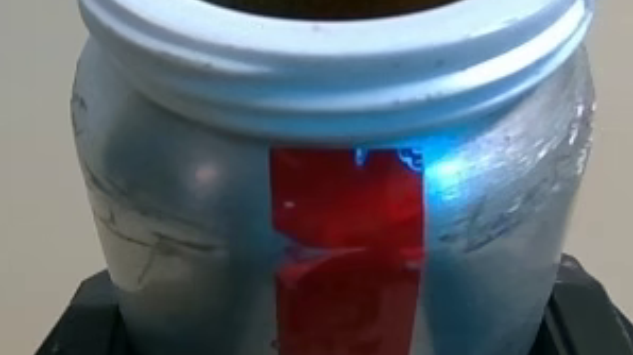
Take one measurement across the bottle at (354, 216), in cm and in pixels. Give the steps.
True span ≈ 4.7 cm
Edge pixels: (92, 204), (565, 226)
Apparent span = √((565 - 92)² + (226 - 204)²) = 474 px
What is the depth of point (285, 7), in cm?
9.9
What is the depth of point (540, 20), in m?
0.07
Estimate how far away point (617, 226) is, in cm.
32.8
